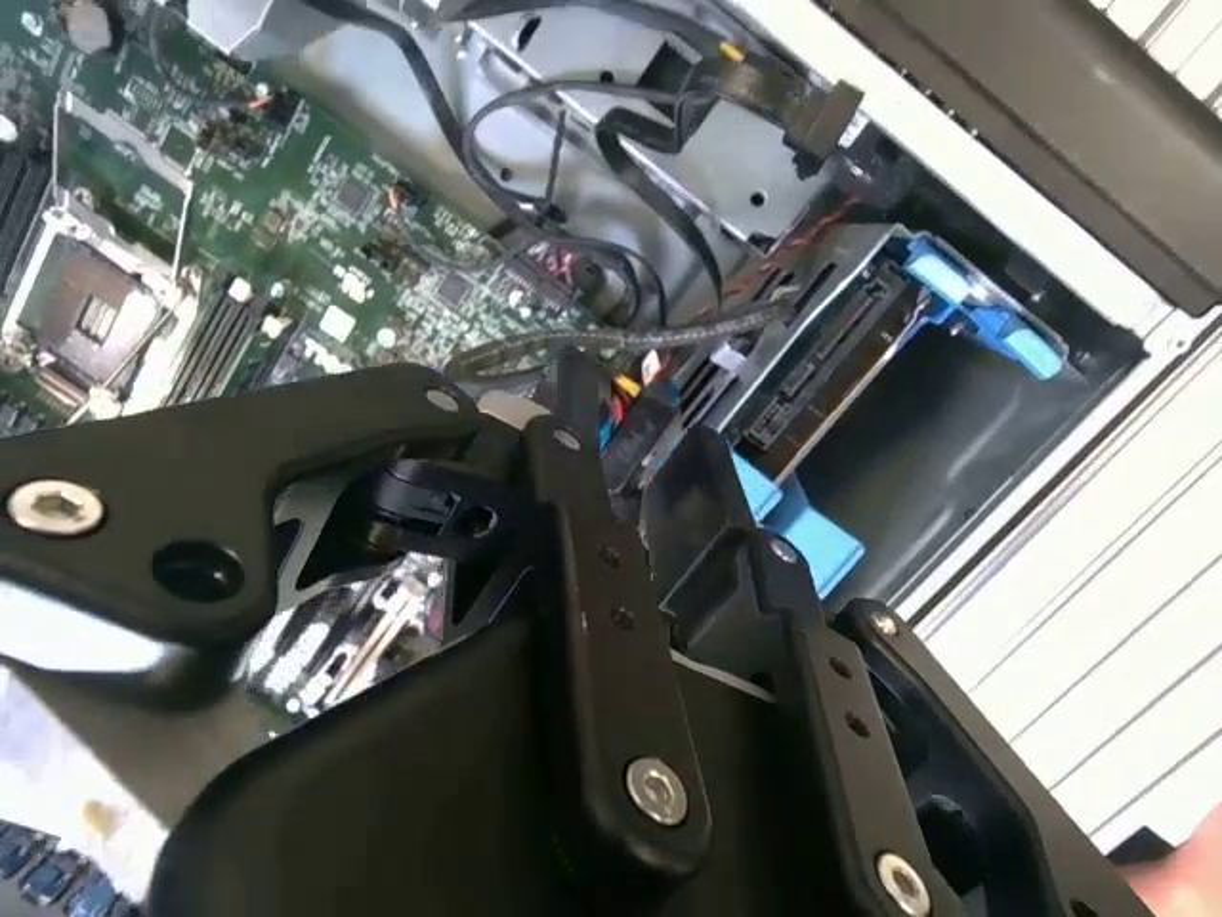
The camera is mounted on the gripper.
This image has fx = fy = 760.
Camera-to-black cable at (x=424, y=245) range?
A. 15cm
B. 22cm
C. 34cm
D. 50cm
C
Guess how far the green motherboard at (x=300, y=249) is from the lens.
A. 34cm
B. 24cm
A
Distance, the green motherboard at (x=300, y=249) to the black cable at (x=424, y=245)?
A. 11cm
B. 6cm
B
